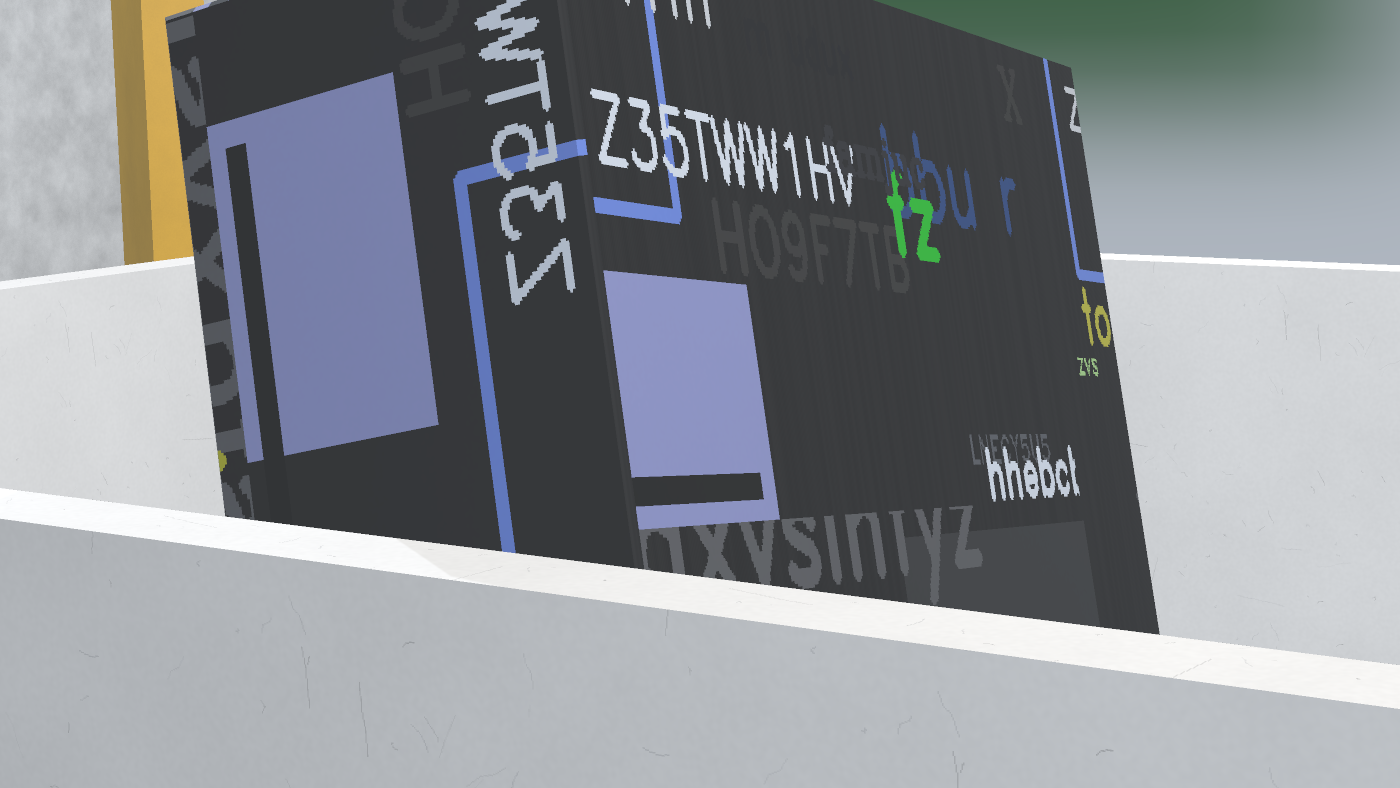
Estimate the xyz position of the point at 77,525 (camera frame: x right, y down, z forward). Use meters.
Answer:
(-0.062, 0.013, 0.241)

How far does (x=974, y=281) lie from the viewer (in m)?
0.374

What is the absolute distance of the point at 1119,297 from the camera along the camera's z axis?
0.485 m

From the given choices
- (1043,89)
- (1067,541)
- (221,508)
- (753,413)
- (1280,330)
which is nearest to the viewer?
(753,413)

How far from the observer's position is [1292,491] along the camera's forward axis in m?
0.472

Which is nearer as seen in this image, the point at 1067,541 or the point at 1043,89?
the point at 1067,541

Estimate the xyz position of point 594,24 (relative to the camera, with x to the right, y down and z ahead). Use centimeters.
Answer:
(-1.3, -4.4, 28.8)

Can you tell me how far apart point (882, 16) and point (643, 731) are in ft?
0.589

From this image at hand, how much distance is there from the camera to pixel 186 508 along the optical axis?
508mm

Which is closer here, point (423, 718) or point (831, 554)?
point (423, 718)

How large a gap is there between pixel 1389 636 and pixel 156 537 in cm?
29.9

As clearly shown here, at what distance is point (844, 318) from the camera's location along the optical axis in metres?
0.332

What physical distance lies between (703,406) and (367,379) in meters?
0.042

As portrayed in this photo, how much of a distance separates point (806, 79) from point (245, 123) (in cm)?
7.9

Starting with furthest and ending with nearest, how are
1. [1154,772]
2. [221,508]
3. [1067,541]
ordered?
[221,508], [1067,541], [1154,772]

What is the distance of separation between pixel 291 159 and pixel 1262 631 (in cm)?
25.3

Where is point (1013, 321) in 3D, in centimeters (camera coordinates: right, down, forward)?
(5.0, -1.2, 38.4)

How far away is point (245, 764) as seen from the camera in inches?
9.11

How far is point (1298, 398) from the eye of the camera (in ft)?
1.538

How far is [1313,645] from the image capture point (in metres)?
0.474

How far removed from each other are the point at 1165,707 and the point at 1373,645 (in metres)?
0.304

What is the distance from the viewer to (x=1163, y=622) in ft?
1.609
